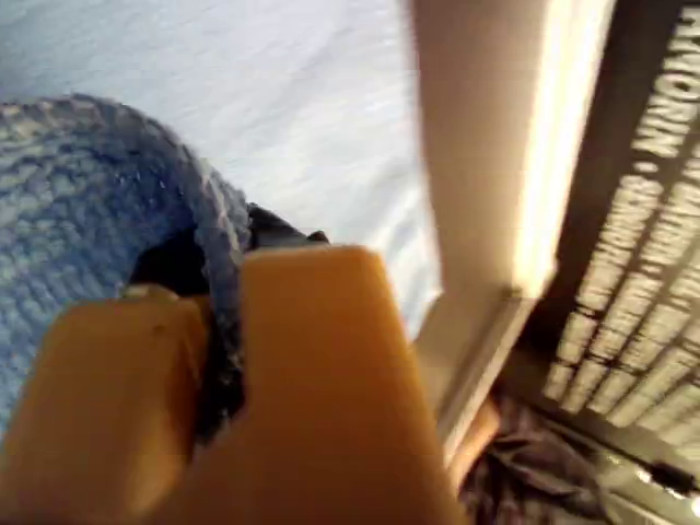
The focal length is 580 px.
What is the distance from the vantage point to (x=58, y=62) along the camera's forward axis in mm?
137

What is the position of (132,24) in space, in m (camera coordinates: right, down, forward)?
(-0.049, -0.063, 0.146)

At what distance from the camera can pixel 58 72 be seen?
0.454 ft

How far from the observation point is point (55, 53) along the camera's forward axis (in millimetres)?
136

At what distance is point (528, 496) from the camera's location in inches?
45.73

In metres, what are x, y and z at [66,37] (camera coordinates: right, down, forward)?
(-0.062, -0.056, 0.136)

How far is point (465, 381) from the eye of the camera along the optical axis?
0.628 metres

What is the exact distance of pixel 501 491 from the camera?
115.3 cm

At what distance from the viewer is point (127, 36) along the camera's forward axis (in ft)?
0.479

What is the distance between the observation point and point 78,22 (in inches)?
5.36

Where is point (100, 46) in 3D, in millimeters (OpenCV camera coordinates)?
(-56, -56, 142)

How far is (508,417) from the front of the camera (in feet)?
3.725
